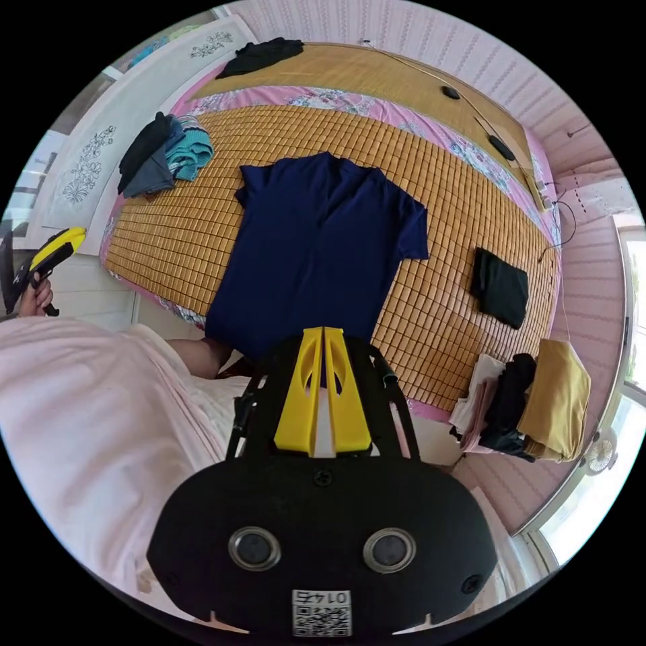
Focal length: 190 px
What's the depth to the point at (228, 290)? [centimeters]
48 cm.
Who's farther from the camera here, the point at (290, 479) or the point at (375, 279)?
The point at (375, 279).
What's the camera's distance to the point at (476, 324)? [centimeters]
46 cm.
For the log: distance between the point at (414, 209) and the point at (463, 443)? [centimeters]
71 cm.
Distance of the point at (334, 216) from camera < 30 cm?
No.
How far are the point at (290, 479) and the point at (228, 290) from each other? [centimeters]
53 cm.
